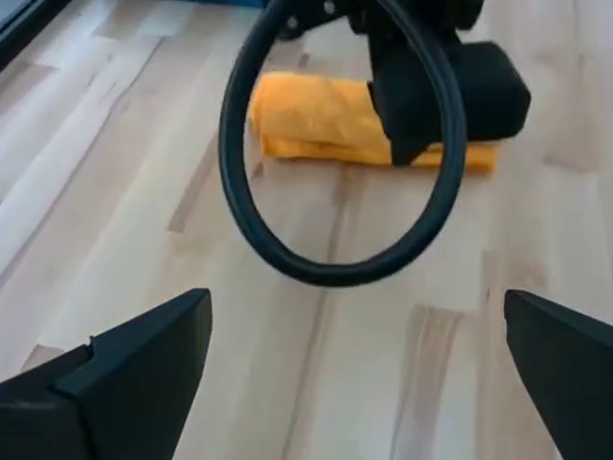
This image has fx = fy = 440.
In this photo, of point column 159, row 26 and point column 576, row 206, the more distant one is point column 159, row 26.
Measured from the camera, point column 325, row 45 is 16.6 inches away.
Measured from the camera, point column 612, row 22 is 16.5 inches away.
